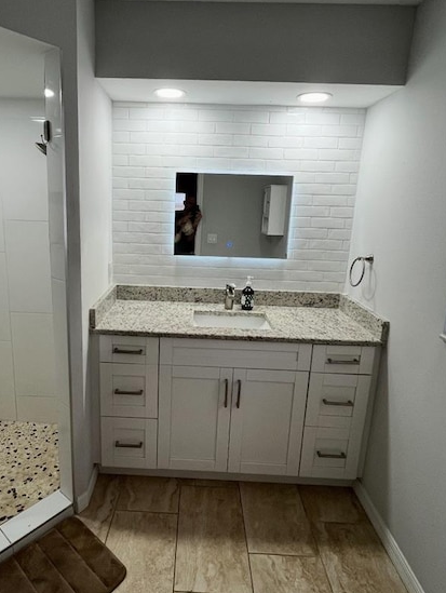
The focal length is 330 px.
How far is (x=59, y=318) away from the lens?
59.1 inches

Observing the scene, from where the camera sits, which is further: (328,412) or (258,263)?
(258,263)

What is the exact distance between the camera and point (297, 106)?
2110 mm

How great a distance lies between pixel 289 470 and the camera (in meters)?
2.03

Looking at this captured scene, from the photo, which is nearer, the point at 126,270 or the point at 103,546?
the point at 103,546

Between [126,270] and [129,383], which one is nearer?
[129,383]

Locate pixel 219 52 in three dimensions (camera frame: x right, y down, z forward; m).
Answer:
(-0.03, -1.24, 1.64)

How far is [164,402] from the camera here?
1.87m

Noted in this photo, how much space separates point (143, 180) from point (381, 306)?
160 centimetres

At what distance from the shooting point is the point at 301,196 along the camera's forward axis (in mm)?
2252

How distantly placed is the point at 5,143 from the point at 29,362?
1.45 meters

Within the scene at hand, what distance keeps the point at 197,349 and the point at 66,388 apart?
0.69m

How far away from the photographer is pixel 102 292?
195cm

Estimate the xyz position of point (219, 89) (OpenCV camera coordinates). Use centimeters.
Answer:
(-3, -113, 178)

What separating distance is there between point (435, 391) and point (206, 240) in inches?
57.3

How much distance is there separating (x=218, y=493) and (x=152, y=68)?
2327 millimetres

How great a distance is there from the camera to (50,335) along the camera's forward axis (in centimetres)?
218

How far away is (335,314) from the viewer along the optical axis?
2.31m

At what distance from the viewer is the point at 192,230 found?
2.23 meters

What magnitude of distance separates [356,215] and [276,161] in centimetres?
62

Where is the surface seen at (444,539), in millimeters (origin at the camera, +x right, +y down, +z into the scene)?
(813, 908, 1420)
